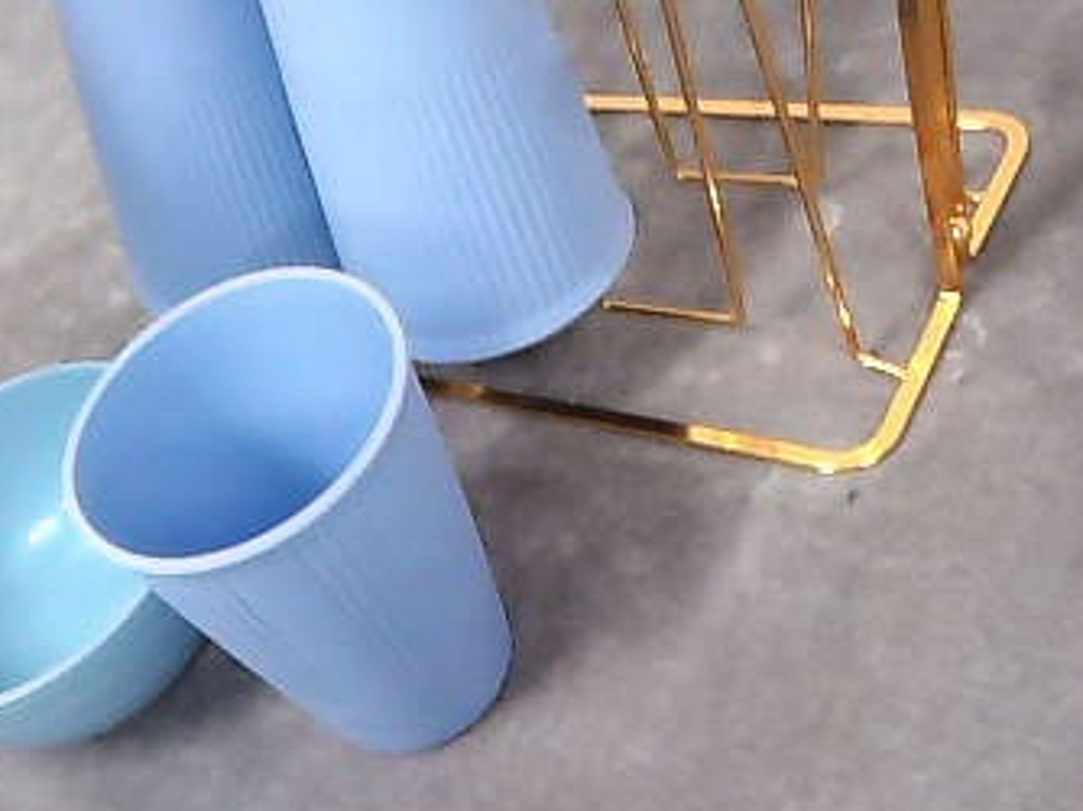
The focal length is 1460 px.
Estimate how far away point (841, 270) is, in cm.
41.4
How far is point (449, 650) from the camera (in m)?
0.347
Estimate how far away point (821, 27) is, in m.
0.474
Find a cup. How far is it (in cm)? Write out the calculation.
Pixel: (257, 459)
Edge pixels: (191, 303), (360, 745)
Span in pixels = √((360 − 191)² + (745 − 303)²) = 473 px
Physical span ≈ 11.7 cm
Distance from the camera = focal length × physical span ÷ span in pixels = 1460 × 11.7 ÷ 473 = 36.1 cm
